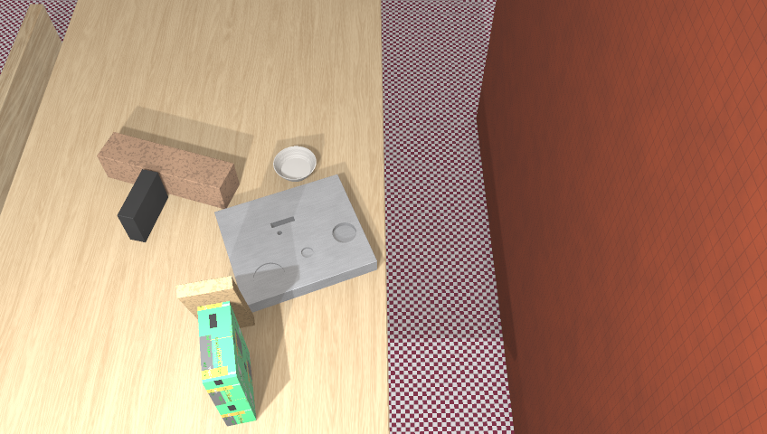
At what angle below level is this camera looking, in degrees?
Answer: approx. 56 deg
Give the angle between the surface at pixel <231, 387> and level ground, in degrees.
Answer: approx. 90 deg
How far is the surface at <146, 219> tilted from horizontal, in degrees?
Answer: approx. 90 deg
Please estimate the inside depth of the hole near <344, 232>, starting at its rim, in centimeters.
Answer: approx. 1 cm
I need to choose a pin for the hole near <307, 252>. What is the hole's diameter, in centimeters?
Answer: approx. 2 cm
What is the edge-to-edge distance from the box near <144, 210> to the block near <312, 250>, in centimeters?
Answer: approx. 10 cm
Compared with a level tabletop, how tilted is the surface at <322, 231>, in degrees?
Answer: approx. 0 deg
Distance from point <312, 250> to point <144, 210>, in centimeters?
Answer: approx. 28 cm
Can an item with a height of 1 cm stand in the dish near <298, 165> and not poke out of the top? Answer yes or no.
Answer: yes
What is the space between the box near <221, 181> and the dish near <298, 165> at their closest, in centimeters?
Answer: approx. 6 cm
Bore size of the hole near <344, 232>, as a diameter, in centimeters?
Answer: approx. 4 cm
